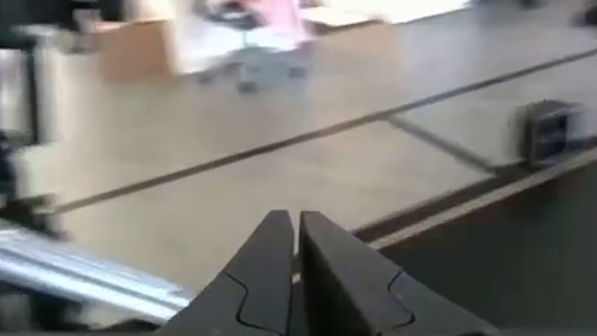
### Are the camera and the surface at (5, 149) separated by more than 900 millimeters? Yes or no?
no

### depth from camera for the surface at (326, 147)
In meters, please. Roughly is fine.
around 2.17 meters

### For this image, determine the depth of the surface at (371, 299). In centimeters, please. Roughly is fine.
around 7 centimeters

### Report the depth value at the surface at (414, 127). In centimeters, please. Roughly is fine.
around 228 centimeters

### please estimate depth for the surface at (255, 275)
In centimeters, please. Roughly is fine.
around 7 centimeters

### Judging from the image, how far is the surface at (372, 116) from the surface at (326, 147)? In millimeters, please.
around 387 millimeters

